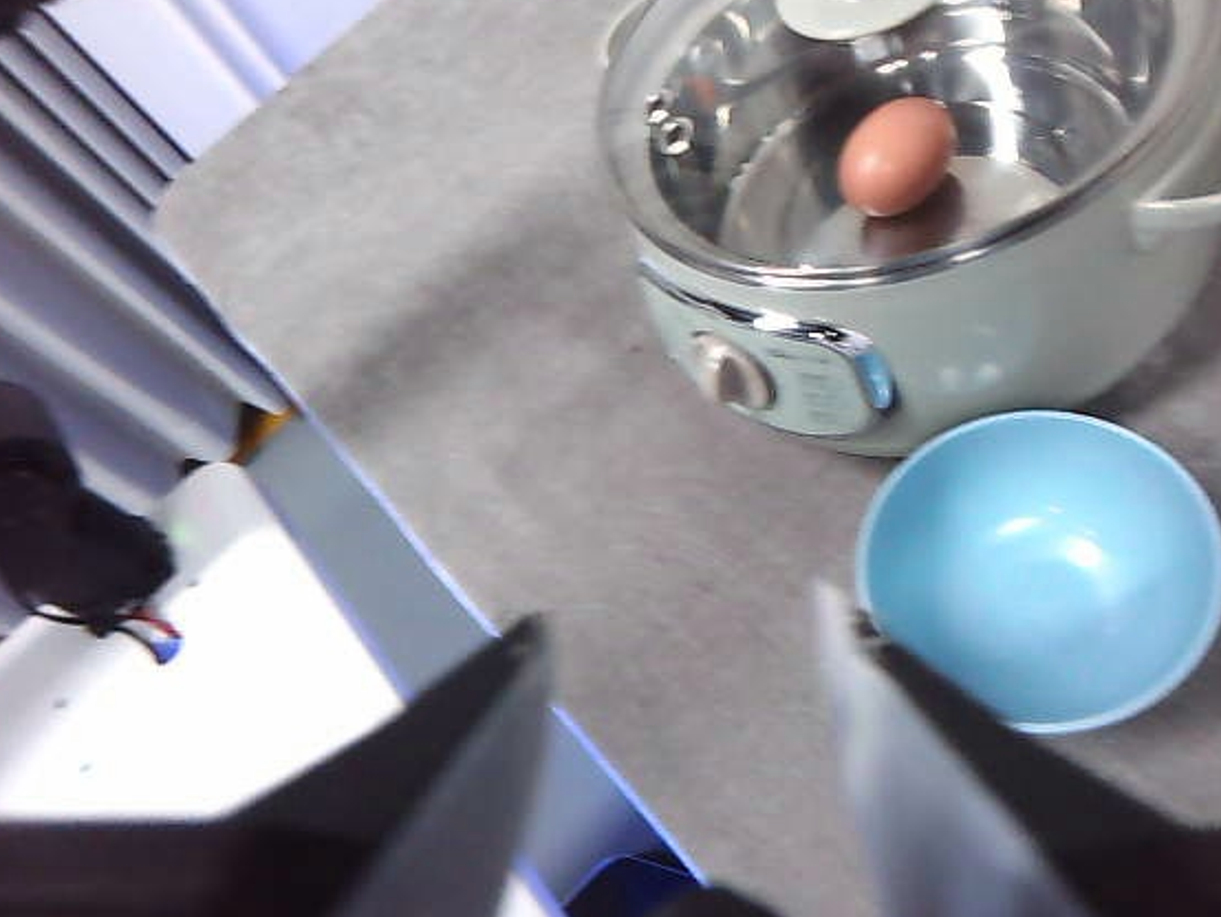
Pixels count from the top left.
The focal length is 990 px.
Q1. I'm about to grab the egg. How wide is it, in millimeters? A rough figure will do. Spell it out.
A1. fifty-five millimetres

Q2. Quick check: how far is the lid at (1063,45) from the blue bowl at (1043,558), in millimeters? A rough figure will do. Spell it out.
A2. two hundred twenty-three millimetres

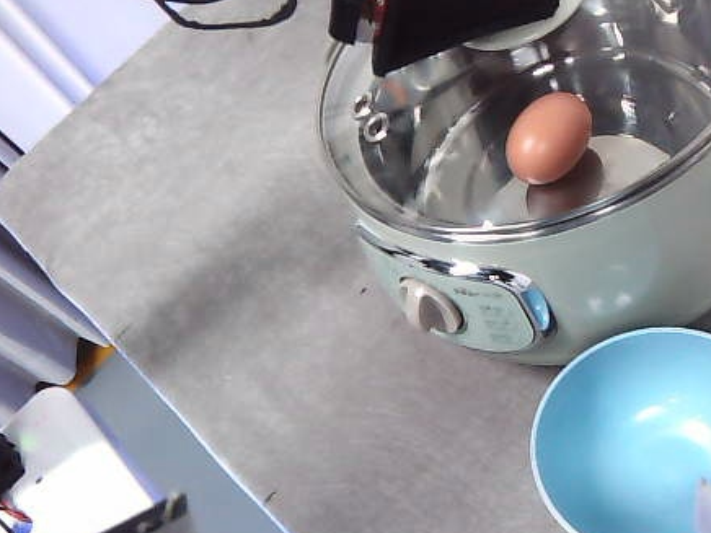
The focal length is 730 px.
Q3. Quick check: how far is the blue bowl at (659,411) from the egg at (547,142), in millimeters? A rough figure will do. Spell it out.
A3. one hundred sixty-one millimetres

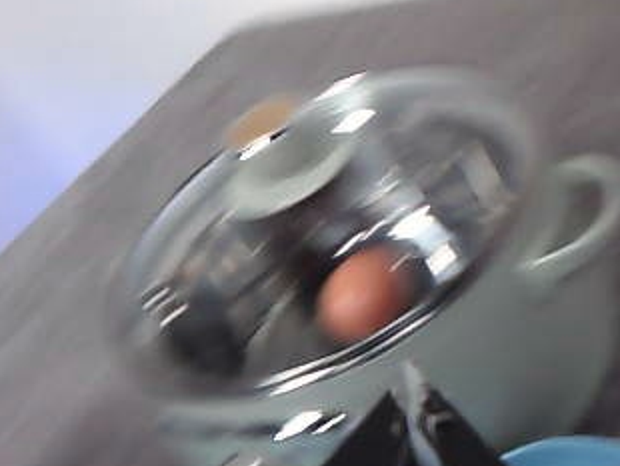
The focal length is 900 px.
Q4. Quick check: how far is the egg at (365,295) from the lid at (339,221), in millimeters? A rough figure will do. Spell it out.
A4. eighty-three millimetres

